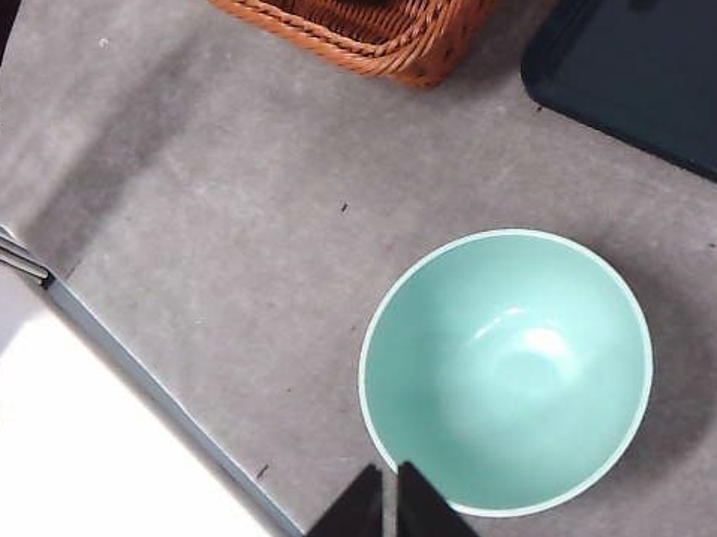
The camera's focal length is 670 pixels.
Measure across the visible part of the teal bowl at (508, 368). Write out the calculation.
True span: about 11.8 cm
Opposite edges: (385, 297), (629, 443)
Span in the image = sqrt((629 - 385)^2 + (443 - 297)^2) = 284 px
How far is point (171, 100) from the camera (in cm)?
49.1
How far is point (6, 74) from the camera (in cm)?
59.0
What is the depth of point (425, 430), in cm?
31.4
